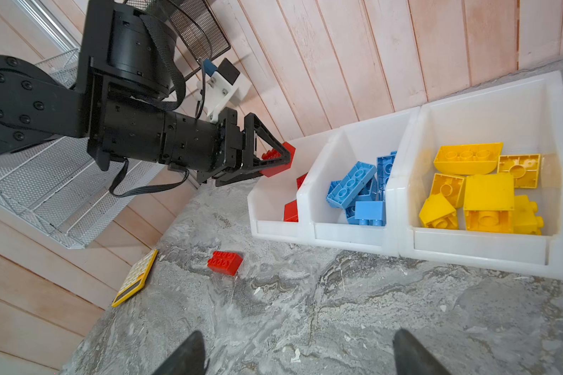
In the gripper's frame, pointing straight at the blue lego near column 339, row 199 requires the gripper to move down.
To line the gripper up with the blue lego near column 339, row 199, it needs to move 0.06 m right.
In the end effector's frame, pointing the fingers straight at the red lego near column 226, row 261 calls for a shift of 0.12 m left and 0.17 m down.
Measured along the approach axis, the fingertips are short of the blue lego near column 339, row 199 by 0.22 m.
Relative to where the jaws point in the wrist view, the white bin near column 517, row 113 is 0.06 m up.
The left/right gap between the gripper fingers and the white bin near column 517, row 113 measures 0.24 m right.
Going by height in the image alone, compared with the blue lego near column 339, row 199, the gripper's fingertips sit lower.
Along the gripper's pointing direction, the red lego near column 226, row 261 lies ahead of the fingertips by 0.27 m.
